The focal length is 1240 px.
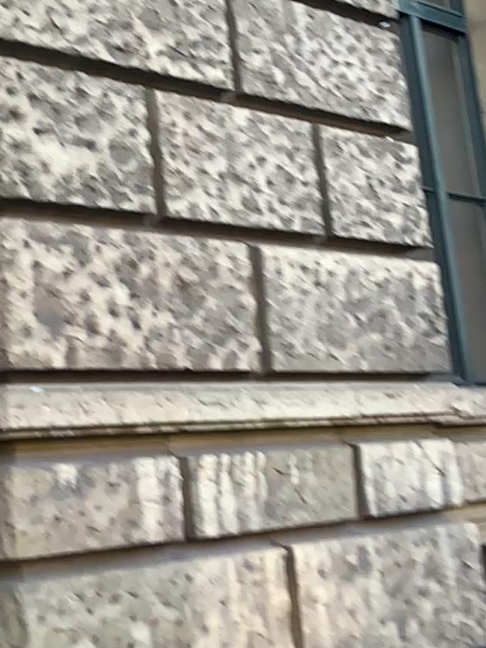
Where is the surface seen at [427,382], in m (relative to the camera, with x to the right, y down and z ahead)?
(0.73, 0.22, 5.09)

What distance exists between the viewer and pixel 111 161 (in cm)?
395

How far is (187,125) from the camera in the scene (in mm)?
4254

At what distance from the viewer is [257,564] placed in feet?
13.6

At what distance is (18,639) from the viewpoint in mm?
3525

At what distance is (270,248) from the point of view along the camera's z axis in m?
4.47

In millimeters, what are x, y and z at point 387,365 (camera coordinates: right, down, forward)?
(544, 150, 4871)

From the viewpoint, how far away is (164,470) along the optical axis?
3.94 metres

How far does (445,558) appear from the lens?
4956 mm

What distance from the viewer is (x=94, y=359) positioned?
3.76 meters

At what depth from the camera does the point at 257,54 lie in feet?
15.1
